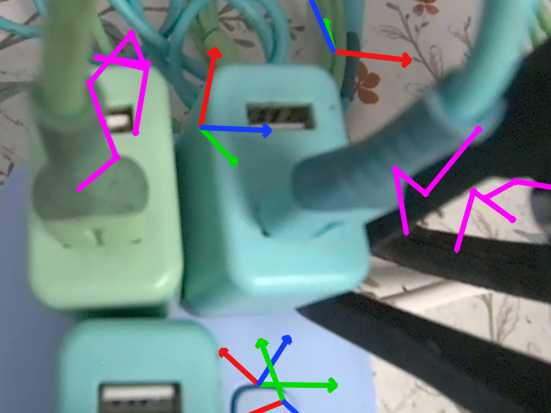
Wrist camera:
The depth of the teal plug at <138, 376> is 3 in.
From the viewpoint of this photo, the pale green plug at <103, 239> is 3 in away.
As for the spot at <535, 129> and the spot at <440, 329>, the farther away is the spot at <440, 329>.
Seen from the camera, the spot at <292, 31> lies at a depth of 7 in.
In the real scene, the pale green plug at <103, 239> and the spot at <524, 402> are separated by 3 in, point to point.
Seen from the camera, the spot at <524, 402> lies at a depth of 4 in.
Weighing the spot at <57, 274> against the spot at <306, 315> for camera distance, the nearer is the spot at <57, 274>.
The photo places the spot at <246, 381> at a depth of 5 in.
